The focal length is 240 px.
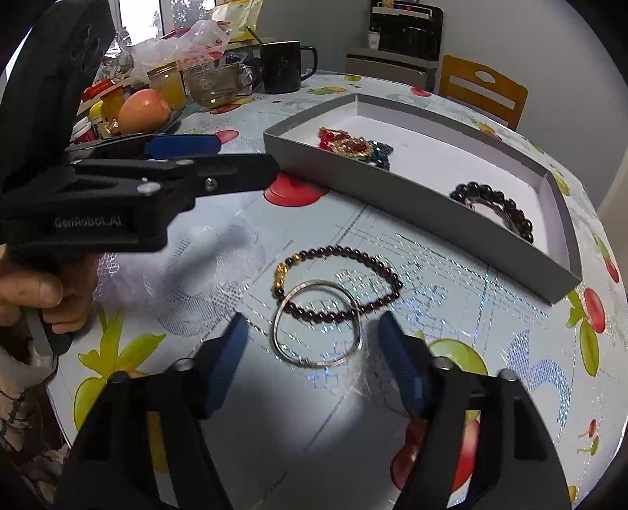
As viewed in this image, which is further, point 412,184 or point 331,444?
point 412,184

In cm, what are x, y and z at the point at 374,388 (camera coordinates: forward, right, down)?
(10.2, 3.1, 6.4)

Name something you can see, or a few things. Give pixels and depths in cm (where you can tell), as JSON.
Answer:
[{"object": "tablecloth", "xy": [243, 412], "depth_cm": 9.6}, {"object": "silver bangle", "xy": [283, 341]}, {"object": "fruit-print worktop", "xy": [510, 327], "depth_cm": 11.2}, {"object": "grey tray", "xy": [412, 188], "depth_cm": 14.4}, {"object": "garnet bracelet", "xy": [377, 267]}]

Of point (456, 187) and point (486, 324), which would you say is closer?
point (486, 324)

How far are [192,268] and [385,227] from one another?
0.449 feet

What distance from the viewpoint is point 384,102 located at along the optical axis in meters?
0.269

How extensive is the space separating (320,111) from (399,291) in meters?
0.229

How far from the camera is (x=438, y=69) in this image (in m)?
0.823

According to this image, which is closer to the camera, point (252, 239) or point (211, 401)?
point (211, 401)

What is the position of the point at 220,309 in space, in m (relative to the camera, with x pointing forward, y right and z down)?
(0.131, -0.052, 0.030)

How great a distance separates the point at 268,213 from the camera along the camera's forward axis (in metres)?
0.179

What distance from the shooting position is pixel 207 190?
0.087 metres

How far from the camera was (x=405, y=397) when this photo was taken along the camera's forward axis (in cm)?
7.2

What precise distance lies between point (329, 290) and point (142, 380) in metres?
0.106

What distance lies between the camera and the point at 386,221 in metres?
0.171

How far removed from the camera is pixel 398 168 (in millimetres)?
212

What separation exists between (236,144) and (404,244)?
225mm

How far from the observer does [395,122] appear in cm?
27.9
